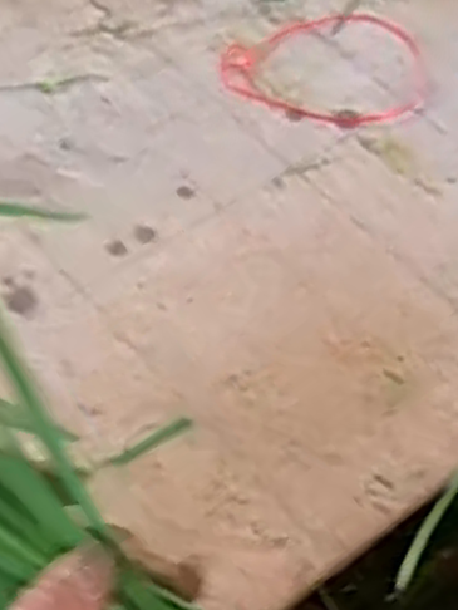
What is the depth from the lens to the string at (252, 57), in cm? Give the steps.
Edge pixels: (225, 87), (422, 55)
Physical span parallel to the image plane: about 13.1 cm
Span in the image = sqrt((422 - 225)^2 + (87 - 55)^2) = 200 px
Focal length: about 940 px
Distance = focal length * physical span / span in the image = 940 * 13.1 / 200 = 61.6 cm
